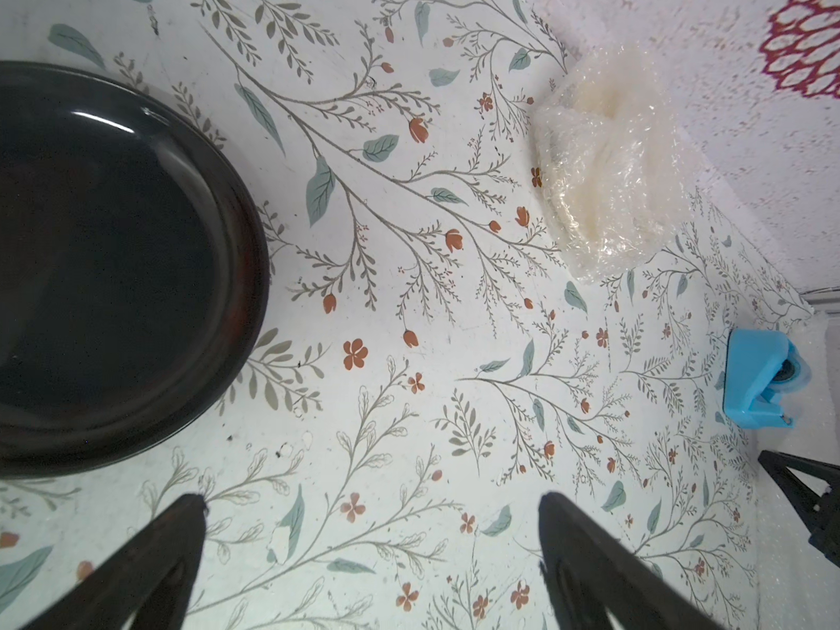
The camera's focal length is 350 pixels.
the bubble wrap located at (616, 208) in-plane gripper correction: 0.173 m to the right, 0.034 m up.
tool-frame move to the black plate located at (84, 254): 0.127 m to the left, 0.042 m up, 0.079 m forward.
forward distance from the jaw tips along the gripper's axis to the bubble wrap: 0.208 m.
